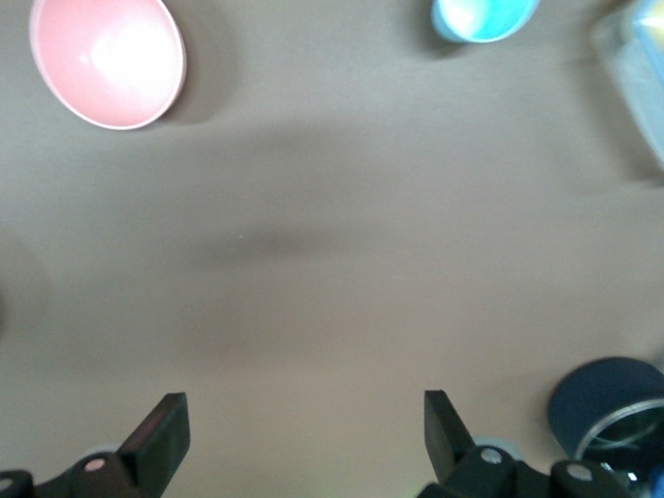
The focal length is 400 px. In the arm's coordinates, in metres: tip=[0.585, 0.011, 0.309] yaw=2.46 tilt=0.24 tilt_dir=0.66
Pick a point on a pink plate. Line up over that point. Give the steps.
Pink plate: at (109, 56)
Spot straight below the gripper: (337, 207)
Offset right in the image: about -0.229 m
Offset up in the image: about 0.160 m
Image right, in the arm's axes = (cos(yaw), sin(yaw)) = (cos(2.46), sin(2.46)) = (-0.777, 0.630)
Image up, in the arm's axes = (-sin(yaw), cos(yaw)) = (-0.630, -0.777)
Move = offset right * image right + offset up * image up = -0.229 * (-0.777, 0.630) + 0.160 * (-0.630, -0.777) = (0.077, -0.269) m
Target = tip + move = (0.585, 0.011) + (0.077, -0.269) = (0.662, -0.258) m
Distance to move = sqrt(0.077^2 + (-0.269)^2) = 0.280 m
Lined up to begin with (within 0.02 m)? 0.280 >= 0.02, so no
